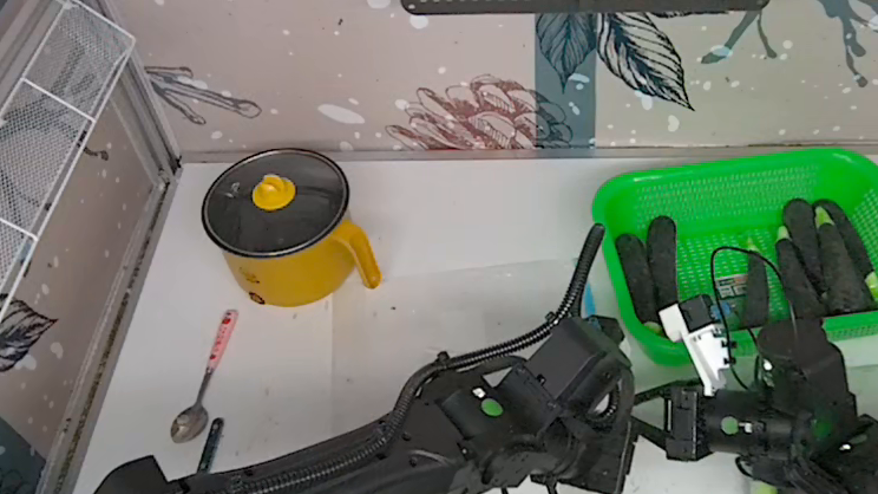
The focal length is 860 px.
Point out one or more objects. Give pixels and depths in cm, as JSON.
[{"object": "eggplant in basket", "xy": [852, 283], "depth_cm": 101.4}]
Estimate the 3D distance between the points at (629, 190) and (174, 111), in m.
0.66
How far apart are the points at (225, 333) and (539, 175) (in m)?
0.48
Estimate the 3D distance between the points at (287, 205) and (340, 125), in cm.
24.5
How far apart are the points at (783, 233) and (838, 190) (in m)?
0.09
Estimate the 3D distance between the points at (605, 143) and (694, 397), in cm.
58.9
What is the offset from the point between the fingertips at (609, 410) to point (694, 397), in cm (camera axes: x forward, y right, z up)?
-8.6, 6.7, 3.0
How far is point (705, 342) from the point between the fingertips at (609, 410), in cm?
11.9
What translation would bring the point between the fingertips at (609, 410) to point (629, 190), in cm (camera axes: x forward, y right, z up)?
23.2, 4.7, 22.5
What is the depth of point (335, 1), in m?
1.08
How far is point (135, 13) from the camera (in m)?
1.09
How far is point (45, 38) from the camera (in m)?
0.89
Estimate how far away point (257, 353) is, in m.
1.02
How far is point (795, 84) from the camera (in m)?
1.20
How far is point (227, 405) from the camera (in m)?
0.99
